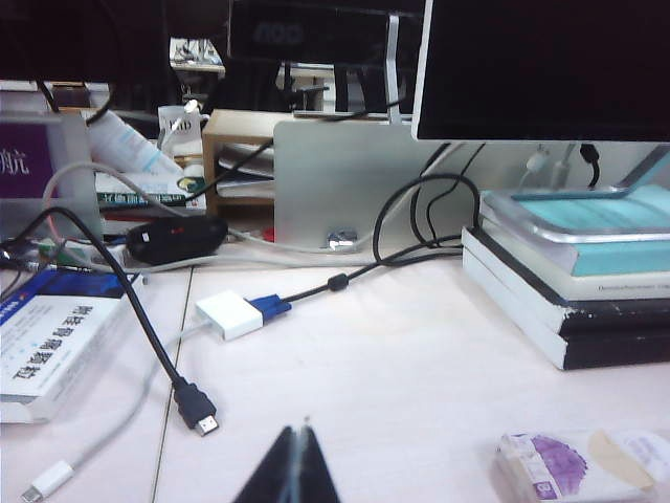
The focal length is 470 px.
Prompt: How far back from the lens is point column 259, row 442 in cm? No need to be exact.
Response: 32 centimetres

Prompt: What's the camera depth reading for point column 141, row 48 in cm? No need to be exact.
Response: 57 centimetres

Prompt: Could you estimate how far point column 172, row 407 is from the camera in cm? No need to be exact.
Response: 35 centimetres

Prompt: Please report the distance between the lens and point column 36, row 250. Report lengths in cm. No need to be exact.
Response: 52 centimetres

